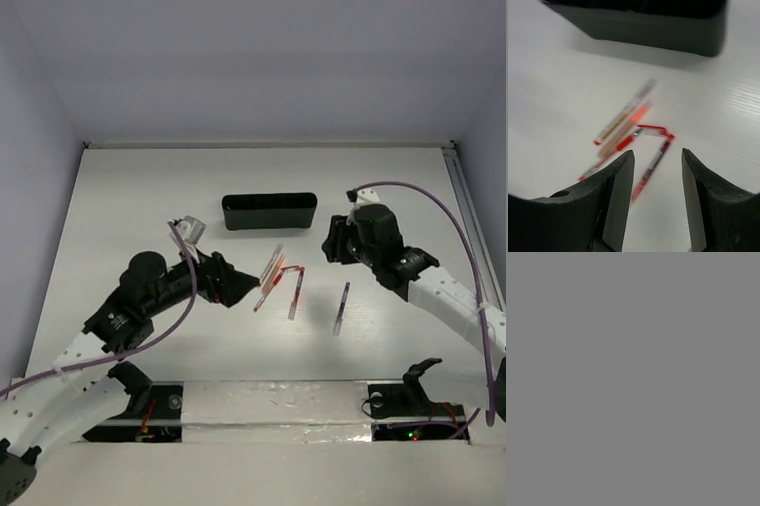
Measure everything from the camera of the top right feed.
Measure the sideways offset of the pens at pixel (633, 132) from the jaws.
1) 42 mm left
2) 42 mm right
1)
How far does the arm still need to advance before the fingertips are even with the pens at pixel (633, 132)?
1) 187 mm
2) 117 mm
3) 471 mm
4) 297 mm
2)
